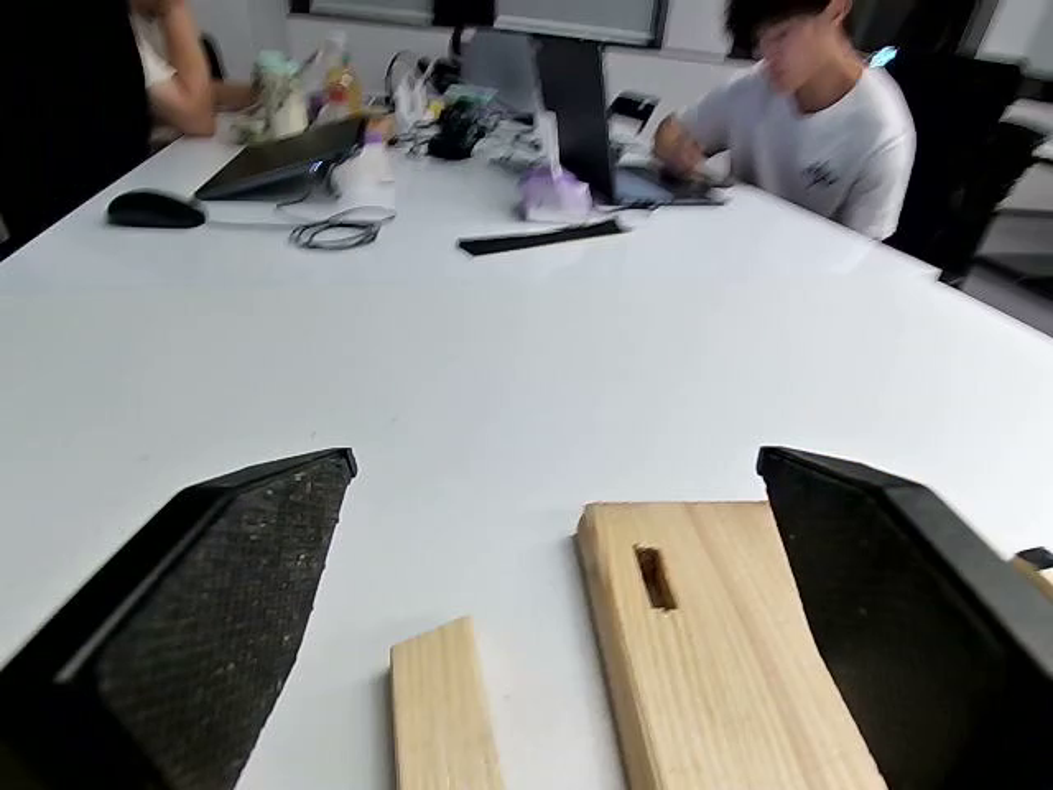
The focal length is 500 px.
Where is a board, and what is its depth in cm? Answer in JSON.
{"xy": [445, 736], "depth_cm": 18.4}
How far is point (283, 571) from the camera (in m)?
0.076
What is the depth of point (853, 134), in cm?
90.2
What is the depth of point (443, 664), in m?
0.203
